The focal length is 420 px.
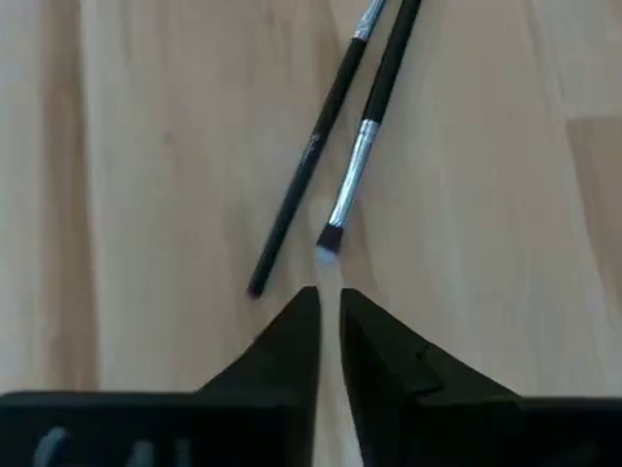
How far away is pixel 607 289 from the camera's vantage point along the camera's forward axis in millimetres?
155

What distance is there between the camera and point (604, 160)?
163 millimetres

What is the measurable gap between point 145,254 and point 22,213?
0.160ft

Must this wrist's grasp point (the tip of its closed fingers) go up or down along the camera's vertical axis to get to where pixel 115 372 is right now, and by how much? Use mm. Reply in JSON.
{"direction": "down", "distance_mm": 29}

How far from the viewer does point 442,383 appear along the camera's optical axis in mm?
61

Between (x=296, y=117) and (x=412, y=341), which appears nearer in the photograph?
(x=412, y=341)

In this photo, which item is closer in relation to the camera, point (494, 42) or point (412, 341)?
point (412, 341)

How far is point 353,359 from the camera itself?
9.0 centimetres

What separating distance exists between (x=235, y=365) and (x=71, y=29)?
16.3 cm

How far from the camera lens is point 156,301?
0.147 metres

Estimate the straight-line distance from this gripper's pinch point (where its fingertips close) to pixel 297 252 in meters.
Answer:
0.046

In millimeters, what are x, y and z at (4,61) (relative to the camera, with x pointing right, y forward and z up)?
(-119, 158, 67)

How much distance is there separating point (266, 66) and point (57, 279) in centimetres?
11.1

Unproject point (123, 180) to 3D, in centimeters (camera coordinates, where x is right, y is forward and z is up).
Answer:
(-7.0, 15.3, 1.9)

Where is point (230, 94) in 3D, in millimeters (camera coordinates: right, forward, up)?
(-31, 161, 54)

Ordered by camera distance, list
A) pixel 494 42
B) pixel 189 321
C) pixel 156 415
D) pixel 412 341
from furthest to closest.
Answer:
pixel 494 42 → pixel 189 321 → pixel 412 341 → pixel 156 415

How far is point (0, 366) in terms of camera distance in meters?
0.141

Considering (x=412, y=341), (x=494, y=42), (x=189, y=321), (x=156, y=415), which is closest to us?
(x=156, y=415)

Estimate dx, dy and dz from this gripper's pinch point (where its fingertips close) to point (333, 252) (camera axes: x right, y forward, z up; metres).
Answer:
(0.001, 0.041, 0.013)

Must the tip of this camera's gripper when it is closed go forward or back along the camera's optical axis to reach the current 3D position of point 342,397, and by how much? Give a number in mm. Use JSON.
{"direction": "forward", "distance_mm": 35}

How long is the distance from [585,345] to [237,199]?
13.6 cm

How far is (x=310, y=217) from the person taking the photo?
0.154 metres

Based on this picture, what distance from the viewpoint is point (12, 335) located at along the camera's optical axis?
14.3 cm

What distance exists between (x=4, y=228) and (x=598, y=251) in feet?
0.718

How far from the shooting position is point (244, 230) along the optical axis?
153mm

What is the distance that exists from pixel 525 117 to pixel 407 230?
0.215ft

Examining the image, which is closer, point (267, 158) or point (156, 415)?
point (156, 415)
